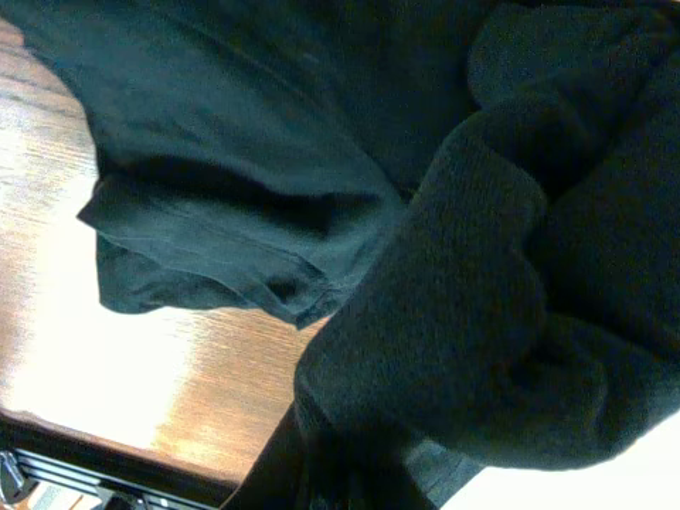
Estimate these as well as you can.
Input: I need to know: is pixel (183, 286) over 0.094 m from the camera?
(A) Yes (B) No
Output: (A)
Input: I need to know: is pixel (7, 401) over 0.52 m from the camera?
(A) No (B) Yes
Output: (A)
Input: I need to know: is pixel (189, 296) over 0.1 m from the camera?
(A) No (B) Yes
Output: (B)
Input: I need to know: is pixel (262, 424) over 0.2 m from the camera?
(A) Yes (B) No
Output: (A)
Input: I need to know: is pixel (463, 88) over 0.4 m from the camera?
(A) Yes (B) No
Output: (B)
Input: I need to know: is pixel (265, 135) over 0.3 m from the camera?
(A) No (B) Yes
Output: (A)
